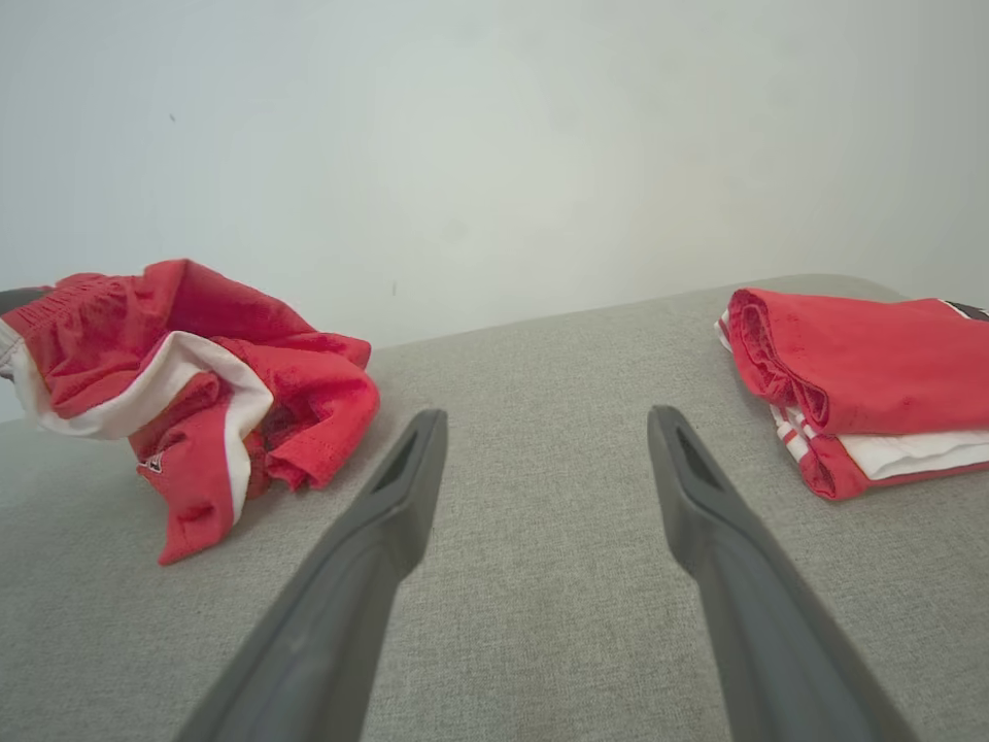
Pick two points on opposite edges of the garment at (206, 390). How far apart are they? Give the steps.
Real size ~ 14.2 cm
Edges: (101, 275), (296, 488)
Size in the image = sqrt((296 - 101)**2 + (488 - 275)**2) = 289 px
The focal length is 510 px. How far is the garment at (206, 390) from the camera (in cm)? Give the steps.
Distance = focal length * real size / size in the image = 510 * 14.2 / 289 = 25.1 cm
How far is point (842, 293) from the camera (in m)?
0.419
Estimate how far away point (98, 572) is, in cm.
23.9
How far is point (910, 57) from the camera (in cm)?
53.5
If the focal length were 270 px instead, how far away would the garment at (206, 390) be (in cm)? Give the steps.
Distance = focal length * real size / size in the image = 270 * 14.2 / 289 = 13.3 cm
